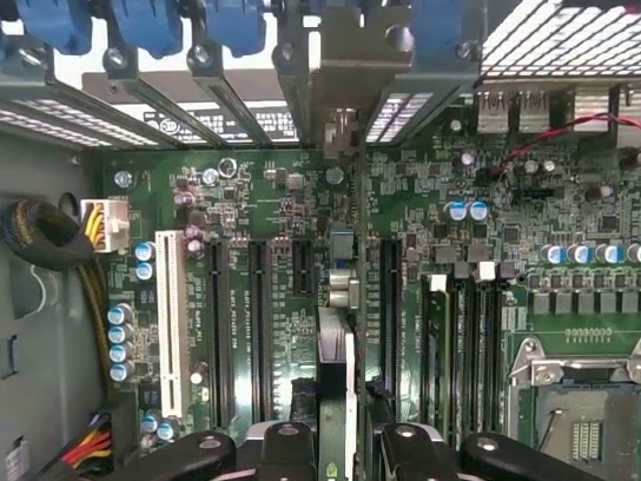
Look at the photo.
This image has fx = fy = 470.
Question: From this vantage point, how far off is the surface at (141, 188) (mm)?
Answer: It's about 219 millimetres away.

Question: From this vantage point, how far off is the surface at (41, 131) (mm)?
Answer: It's about 165 millimetres away.

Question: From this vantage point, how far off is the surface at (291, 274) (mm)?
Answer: It's about 220 millimetres away.

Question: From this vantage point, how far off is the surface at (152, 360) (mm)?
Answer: It's about 222 millimetres away.

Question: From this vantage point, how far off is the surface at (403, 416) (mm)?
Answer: It's about 221 millimetres away.

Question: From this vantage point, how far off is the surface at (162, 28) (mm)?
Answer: It's about 98 millimetres away.

